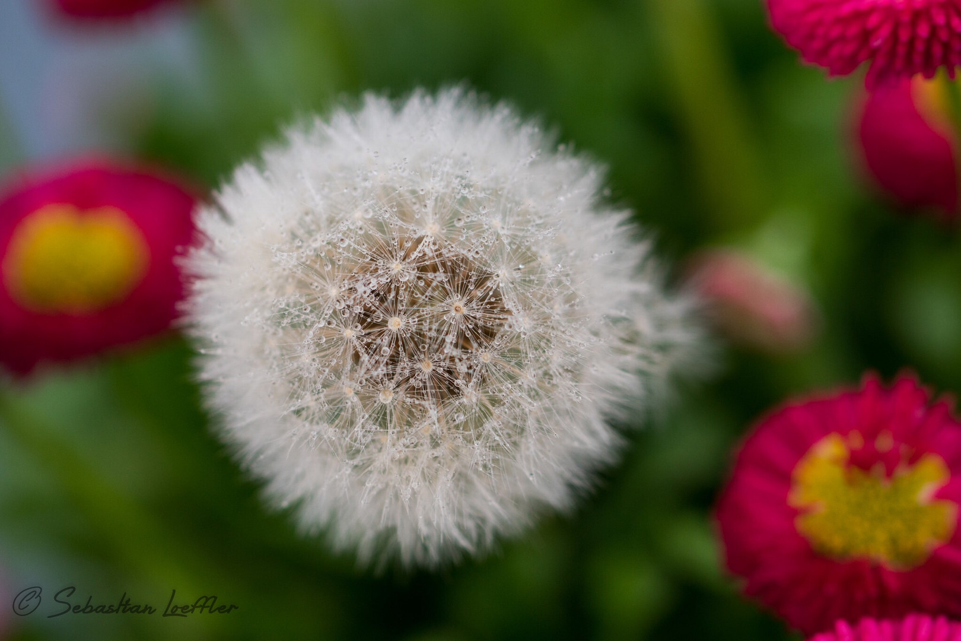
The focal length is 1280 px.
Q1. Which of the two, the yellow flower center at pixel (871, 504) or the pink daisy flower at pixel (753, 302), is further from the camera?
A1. It's the pink daisy flower.

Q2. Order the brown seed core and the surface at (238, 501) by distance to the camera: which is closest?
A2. The closer one is the brown seed core.

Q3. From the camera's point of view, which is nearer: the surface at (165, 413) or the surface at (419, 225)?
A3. the surface at (419, 225)

